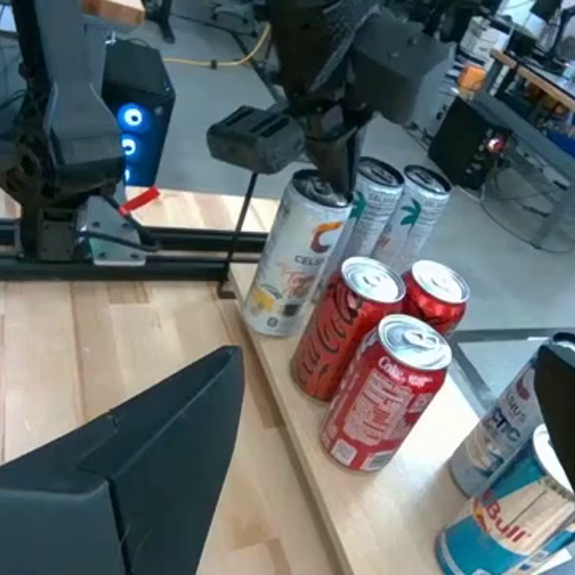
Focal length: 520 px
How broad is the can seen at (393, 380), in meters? approximately 0.062 meters
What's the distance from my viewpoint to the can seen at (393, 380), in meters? approximately 0.355 meters
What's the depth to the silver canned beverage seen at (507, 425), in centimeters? approximately 39.7 centimeters
